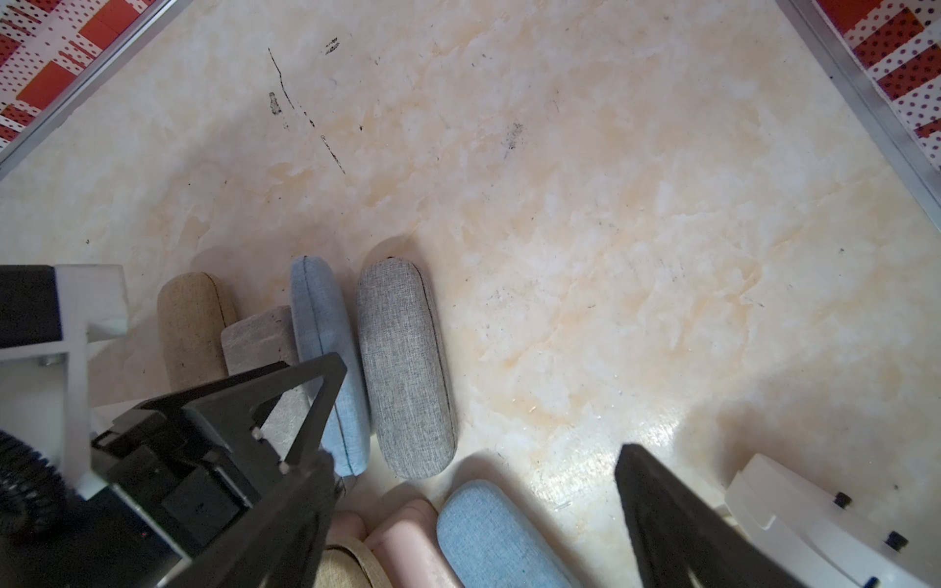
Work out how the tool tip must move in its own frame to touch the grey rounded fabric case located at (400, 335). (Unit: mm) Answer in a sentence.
It's 58 millimeters left, 56 millimeters down and 151 millimeters forward.
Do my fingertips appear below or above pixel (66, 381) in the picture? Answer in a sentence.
The fingertips appear below pixel (66, 381) in the picture.
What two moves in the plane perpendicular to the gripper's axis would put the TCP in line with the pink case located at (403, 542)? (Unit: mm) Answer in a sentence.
Aligning the claw with the pink case located at (403, 542) in the gripper frame takes 55 millimeters left and 188 millimeters down.
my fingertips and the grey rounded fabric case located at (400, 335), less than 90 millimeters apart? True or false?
False
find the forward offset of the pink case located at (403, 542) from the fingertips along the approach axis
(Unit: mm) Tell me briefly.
83 millimeters forward.
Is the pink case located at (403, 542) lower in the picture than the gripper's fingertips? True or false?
True.
